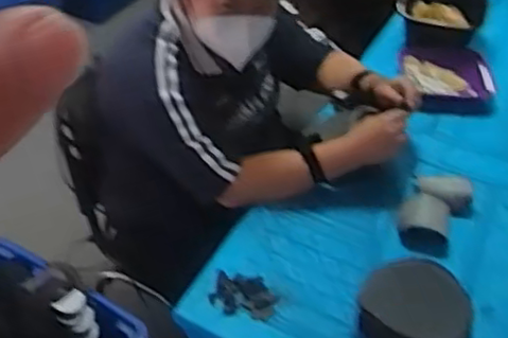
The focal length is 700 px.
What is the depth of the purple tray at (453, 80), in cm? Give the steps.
Edges: (401, 74), (492, 76)
Real size: about 19.8 cm
Apparent size = sqrt((492 - 401)^2 + (76 - 74)^2) = 91 px
Distance = focal length * real size / apparent size = 700 * 19.8 / 91 = 152.3 cm
